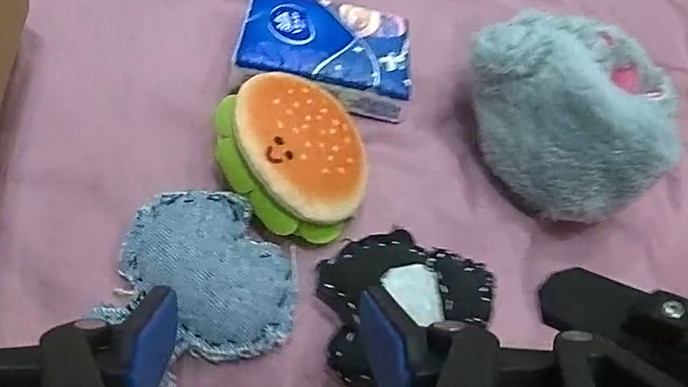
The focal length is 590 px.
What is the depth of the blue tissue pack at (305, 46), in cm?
23.8
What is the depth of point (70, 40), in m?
0.243
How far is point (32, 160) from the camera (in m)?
0.212
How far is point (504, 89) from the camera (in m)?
0.217
